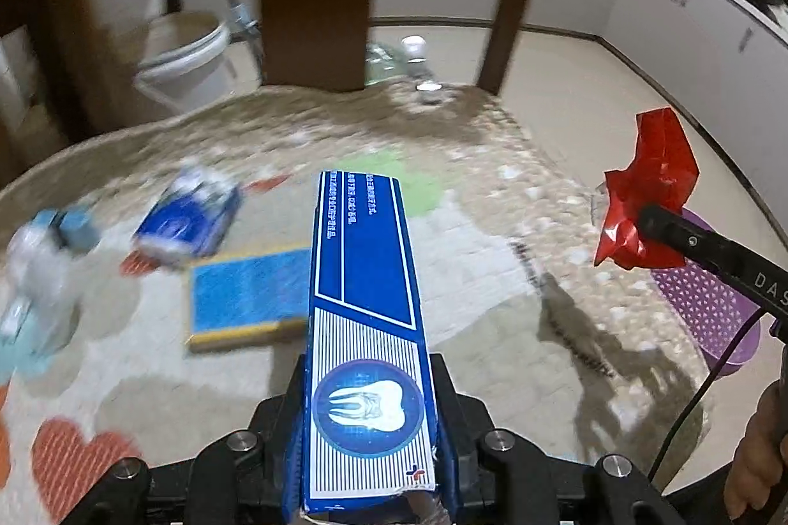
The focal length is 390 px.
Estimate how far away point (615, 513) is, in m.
0.049
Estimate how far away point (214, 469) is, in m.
0.065
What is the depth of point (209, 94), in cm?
75.8
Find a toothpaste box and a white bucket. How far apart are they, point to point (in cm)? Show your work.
Toothpaste box: pixel (372, 417), depth ~ 8.7 cm
White bucket: pixel (180, 62), depth ~ 63.5 cm
Difference in the image plane ~ 57.4 cm
Depth difference = 63.5 - 8.7 = 54.8 cm
Distance = sqrt(difference in the image plane**2 + depth difference**2) = sqrt(57.4**2 + 54.8**2) = 79.4 cm
